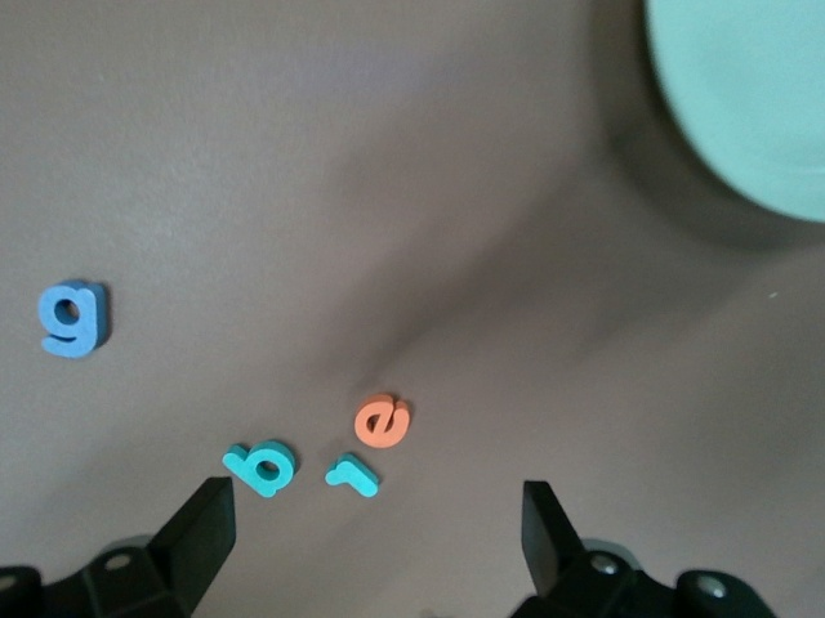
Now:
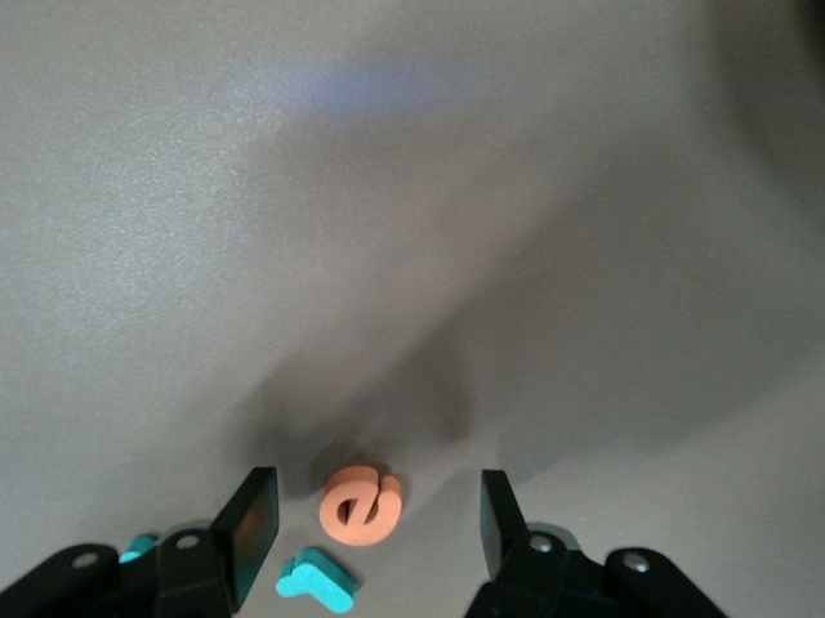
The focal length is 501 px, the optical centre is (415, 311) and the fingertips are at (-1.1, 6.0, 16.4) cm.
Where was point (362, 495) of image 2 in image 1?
[383, 412]
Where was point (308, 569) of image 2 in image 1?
[347, 465]
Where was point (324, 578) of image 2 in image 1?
[357, 471]
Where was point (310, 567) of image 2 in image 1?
[348, 463]
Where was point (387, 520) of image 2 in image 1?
[400, 429]
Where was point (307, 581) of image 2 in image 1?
[346, 473]
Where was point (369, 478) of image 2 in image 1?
[387, 400]
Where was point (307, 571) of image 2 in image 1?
[346, 466]
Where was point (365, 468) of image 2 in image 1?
[384, 394]
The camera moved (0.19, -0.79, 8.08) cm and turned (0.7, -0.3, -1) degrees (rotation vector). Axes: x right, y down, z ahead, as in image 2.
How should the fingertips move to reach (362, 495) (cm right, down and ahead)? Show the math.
Match in image 1: (383, 412)
Lens distortion: small
With the camera's turn undone = (383, 412) rotated by (-0.7, 0.3, 1) degrees = (384, 418)
Disparity in y = 418 − 495 = -77 px
Pixels from centre = 418 − 311 = 107 px
Depth = (focal length × move down − pixels from centre × move ahead) / disparity = (501 × (-0.79) − 107 × 8.08) / (-77) = (-395.79 − 864.56) / (-77) = -1260.35 / (-77) = 16.4 cm
Right of the camera = (x − centre x) × depth / focal length = (362 − 415) × 16.4 / 501 = -1.7 cm
Down from the camera = (y − centre y) × depth / focal length = (495 − 311) × 16.4 / 501 = 6.0 cm
From the fingertips = (right, down, depth) − fingertips = (-1.7, 6.0, 16.4) − (-1.1, 6.0, 16.4) = (-0.6, 0.0, 0.0) cm
Between the fingers? yes
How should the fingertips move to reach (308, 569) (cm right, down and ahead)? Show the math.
Match in image 1: (347, 465)
Lens distortion: small
With the camera's turn undone = (347, 465) rotated by (-0.7, 0.3, 1) degrees = (347, 470)
Disparity in y = 470 − 569 = -99 px
Pixels from centre = 470 − 311 = 159 px
Depth = (focal length × move down − pixels from centre × move ahead) / disparity = (501 × (-0.79) − 159 × 8.08) / (-99) = (-395.79 − 1284.72) / (-99) = -1680.51 / (-99) = 17.0 cm
Right of the camera ≈ -3.7 cm
Down from the camera ≈ 8.9 cm
From the fingertips = (right, down, depth) − fingertips = (-3.7, 8.9, 17.0) − (-1.1, 6.0, 16.4) = (-2.6, 2.9, 0.6) cm
Between the fingers? no
